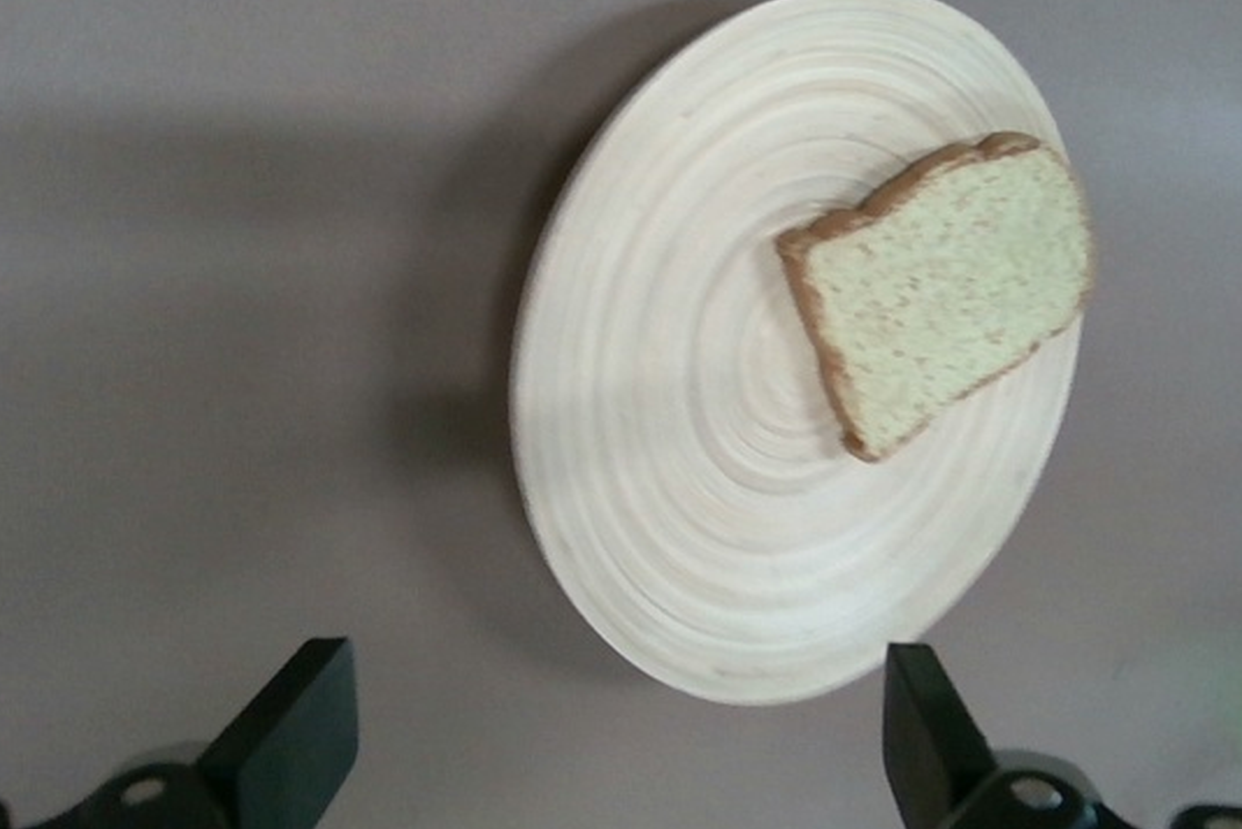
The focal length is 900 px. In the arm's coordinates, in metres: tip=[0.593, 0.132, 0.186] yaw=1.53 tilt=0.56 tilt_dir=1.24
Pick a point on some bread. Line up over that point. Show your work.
Bread: pixel (929, 289)
Where the gripper would land: (375, 431)
Offset right in the image ≈ 0.239 m
Offset up in the image ≈ 0.030 m
Image right, in the arm's axes = (cos(yaw), sin(yaw)) = (cos(1.53), sin(1.53)) = (0.041, 0.999)
Image up, in the arm's axes = (-sin(yaw), cos(yaw)) = (-0.999, 0.041)
Move = offset right × image right + offset up × image up = 0.239 × (0.041, 0.999) + 0.030 × (-0.999, 0.041) = (-0.020, 0.240) m
Target = tip + move = (0.593, 0.132) + (-0.020, 0.240) = (0.573, 0.372) m
Distance to move = √((-0.020)² + 0.240²) = 0.241 m
Lined up to begin with (within 0.02 m)? 0.241 ≥ 0.02, so no
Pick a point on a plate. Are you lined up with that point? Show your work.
Plate: pixel (753, 565)
Where the gripper would land: (375, 431)
Offset right in the image ≈ 0.157 m
Offset up in the image ≈ -0.091 m
Image right, in the arm's axes = (cos(yaw), sin(yaw)) = (cos(1.53), sin(1.53)) = (0.041, 0.999)
Image up, in the arm's axes = (-sin(yaw), cos(yaw)) = (-0.999, 0.041)
Move = offset right × image right + offset up × image up = 0.157 × (0.041, 0.999) + (-0.091) × (-0.999, 0.041) = (0.097, 0.153) m
Target = tip + move = (0.593, 0.132) + (0.097, 0.153) = (0.690, 0.285) m
Distance to move = √(0.097² + 0.153²) = 0.181 m
Lined up (within 0.02 m)? 0.181 ≥ 0.02, so no
